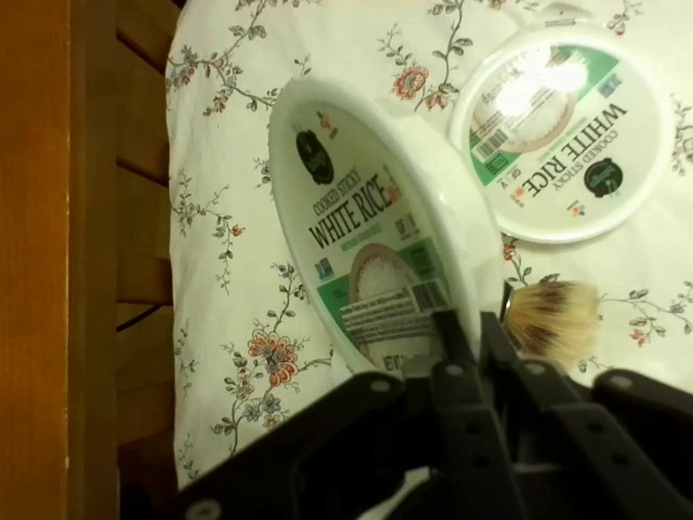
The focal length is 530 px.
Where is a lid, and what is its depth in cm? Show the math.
Location: (562, 125)
Endpoints: (497, 50), (627, 217)
Span in pixels = √((627 − 497)² + (217 − 50)²) = 212 px
True span ≈ 13.5 cm
Depth = focal length × true span / span in pixels = 530 × 13.5 / 212 = 33.8 cm
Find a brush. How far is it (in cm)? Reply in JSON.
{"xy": [549, 313], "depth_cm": 30.9}
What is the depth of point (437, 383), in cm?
12.1
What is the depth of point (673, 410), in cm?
10.6
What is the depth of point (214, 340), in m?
0.382
